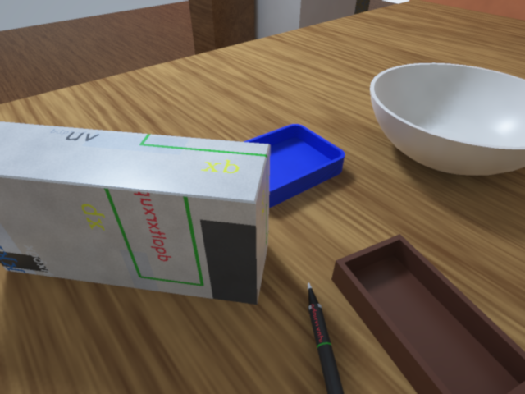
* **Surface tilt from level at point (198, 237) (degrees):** 90 deg
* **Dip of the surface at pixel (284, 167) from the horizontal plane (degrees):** 0 deg
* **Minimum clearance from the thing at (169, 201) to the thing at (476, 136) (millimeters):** 115 millimetres
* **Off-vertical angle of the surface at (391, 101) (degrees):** 35 deg
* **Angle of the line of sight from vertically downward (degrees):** 49 deg
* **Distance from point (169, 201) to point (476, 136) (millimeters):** 287 millimetres
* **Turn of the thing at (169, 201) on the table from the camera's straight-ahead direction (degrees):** 82 deg
